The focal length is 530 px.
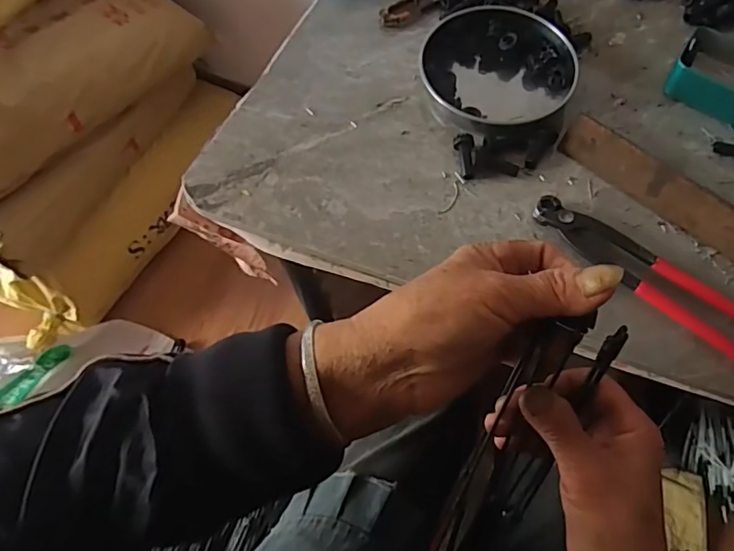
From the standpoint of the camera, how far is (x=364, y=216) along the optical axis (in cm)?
43.3

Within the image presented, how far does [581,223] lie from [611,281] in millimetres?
180

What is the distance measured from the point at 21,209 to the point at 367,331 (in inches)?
40.54

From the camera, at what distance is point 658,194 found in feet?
1.323

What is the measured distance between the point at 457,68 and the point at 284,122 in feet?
0.571

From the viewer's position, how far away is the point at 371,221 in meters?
0.430

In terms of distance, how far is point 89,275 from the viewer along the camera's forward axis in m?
1.228

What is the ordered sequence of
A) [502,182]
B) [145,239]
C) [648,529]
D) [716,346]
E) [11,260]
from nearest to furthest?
1. [648,529]
2. [716,346]
3. [502,182]
4. [11,260]
5. [145,239]

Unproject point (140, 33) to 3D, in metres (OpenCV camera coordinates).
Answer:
(-0.422, -0.476, 1.128)

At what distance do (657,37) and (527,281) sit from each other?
424 mm

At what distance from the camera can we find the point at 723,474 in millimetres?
950

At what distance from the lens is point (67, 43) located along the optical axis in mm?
1062

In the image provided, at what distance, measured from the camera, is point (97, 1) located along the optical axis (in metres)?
1.111

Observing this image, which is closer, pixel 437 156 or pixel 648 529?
pixel 648 529

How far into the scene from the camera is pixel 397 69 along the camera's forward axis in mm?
501

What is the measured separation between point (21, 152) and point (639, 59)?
0.999 m

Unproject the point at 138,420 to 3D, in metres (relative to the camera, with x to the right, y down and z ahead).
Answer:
(-0.088, 0.058, 0.241)

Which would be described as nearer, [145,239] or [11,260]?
[11,260]

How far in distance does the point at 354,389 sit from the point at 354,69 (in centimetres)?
36.0

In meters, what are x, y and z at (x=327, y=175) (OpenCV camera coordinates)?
(-0.028, -0.084, 0.454)

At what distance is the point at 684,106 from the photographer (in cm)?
45.7

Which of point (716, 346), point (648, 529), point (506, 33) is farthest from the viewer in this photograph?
point (506, 33)
